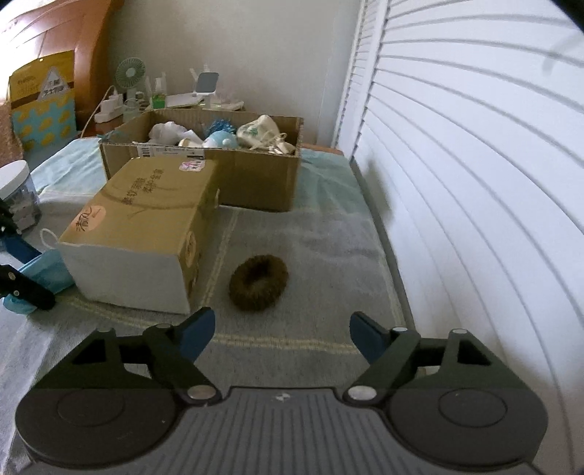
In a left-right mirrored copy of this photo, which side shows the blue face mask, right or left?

Right

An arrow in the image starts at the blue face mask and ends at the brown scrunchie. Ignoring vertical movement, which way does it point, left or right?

Right

